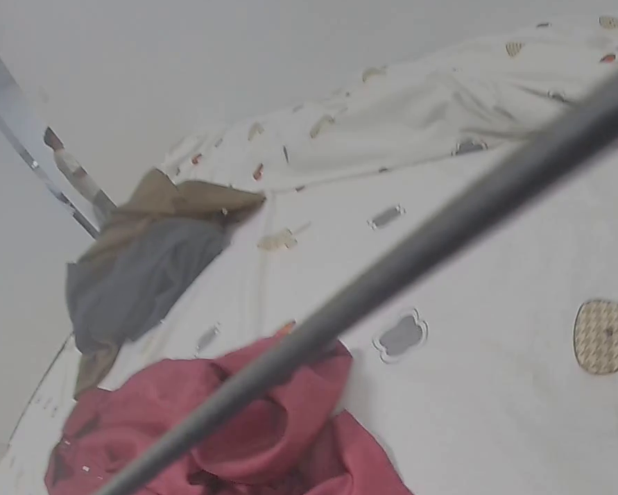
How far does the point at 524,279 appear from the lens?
229mm

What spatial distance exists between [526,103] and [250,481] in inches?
17.89

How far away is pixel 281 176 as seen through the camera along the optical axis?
815 mm

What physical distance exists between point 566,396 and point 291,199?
0.590 meters

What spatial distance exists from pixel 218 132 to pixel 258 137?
31.7cm

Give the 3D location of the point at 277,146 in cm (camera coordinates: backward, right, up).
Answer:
(-89.1, -7.8, 23.3)

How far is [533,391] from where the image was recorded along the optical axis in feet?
0.527

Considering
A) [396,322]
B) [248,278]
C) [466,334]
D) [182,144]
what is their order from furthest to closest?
[182,144] > [248,278] > [396,322] > [466,334]

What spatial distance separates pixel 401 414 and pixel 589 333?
0.427ft

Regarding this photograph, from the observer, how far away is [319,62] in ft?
3.549

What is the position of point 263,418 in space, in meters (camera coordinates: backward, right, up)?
(-0.194, -0.030, -0.093)

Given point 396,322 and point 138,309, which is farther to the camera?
point 138,309

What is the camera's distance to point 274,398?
0.199 m

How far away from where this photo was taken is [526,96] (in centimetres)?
37.1

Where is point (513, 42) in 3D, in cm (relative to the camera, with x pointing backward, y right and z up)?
(-59.9, 34.4, 41.9)

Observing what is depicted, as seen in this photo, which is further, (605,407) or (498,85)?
(498,85)

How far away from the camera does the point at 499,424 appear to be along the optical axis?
15.9cm

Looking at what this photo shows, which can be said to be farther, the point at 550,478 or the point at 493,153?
the point at 493,153

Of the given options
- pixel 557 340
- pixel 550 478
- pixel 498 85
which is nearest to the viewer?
pixel 550 478

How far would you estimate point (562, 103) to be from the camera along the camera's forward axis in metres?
0.338

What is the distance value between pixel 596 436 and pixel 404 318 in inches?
6.64

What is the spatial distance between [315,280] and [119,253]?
410mm

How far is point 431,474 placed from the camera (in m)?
0.162
